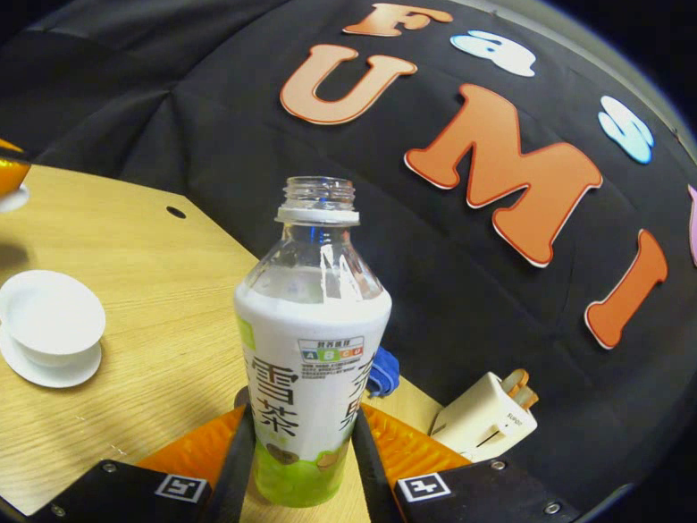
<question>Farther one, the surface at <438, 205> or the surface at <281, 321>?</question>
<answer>The surface at <438, 205></answer>
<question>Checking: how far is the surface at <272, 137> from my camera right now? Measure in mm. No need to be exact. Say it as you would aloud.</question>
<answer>Six hundred seven millimetres</answer>
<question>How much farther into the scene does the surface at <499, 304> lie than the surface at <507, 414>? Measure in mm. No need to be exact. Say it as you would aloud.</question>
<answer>One hundred eighty-nine millimetres</answer>
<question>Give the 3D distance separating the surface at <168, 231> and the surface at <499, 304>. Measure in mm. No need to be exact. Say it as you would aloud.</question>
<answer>Six hundred seventy millimetres</answer>
